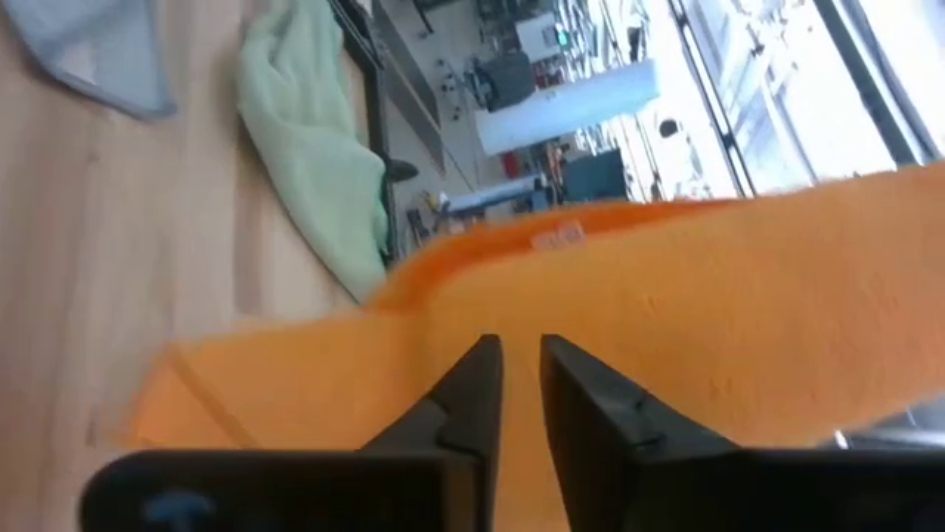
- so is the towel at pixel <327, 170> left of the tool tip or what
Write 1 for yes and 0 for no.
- 1
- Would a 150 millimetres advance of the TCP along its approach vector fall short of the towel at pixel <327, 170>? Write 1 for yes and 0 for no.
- 1
